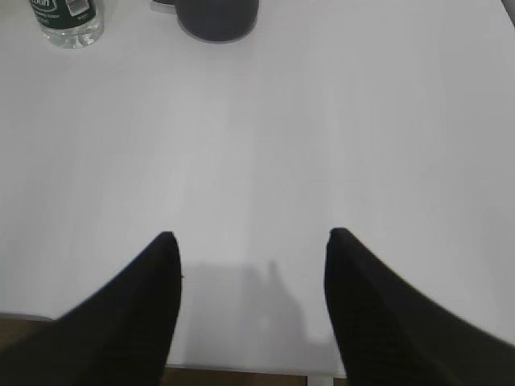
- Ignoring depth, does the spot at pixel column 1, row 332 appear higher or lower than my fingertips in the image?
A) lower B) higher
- A)
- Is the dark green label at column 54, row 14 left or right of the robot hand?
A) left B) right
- A)
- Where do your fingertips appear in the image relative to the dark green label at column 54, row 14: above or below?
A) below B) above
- A)
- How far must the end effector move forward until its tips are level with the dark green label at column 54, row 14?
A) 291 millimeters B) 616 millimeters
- A)
